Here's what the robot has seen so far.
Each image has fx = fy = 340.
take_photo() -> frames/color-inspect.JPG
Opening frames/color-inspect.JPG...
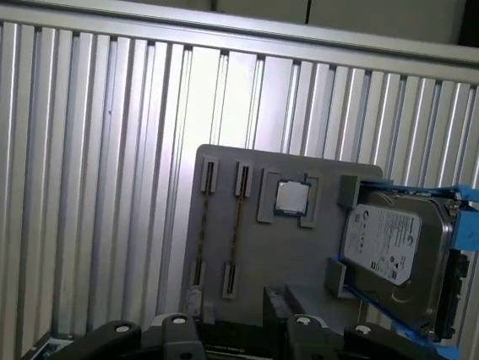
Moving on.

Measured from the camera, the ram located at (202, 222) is 0.36 m away.
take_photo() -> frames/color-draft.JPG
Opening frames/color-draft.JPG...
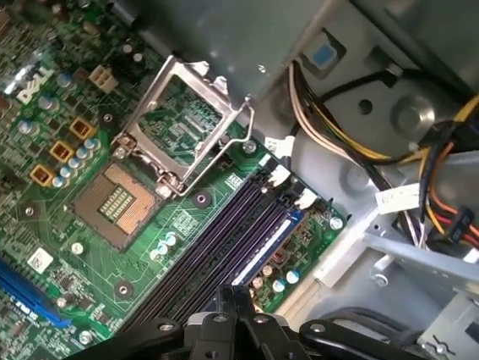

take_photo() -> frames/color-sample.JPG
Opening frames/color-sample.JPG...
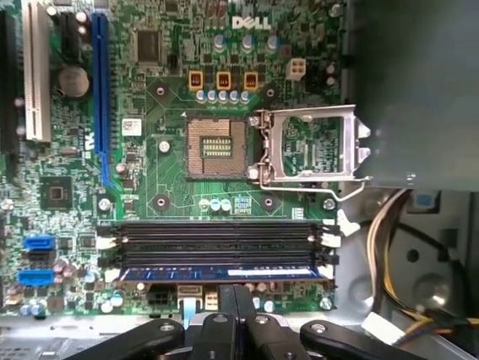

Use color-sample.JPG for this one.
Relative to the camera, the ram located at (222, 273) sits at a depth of 0.22 m.
